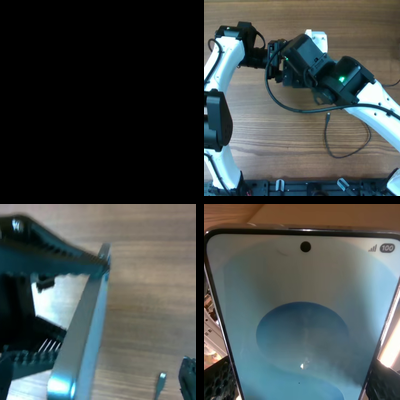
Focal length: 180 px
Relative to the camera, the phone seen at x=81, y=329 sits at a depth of 6.0 cm.
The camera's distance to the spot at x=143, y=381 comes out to 34.0 cm.
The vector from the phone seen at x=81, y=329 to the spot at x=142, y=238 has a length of 37.4 cm.
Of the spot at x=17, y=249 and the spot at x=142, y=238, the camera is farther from the spot at x=142, y=238.
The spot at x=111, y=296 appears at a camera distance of 37.8 cm.
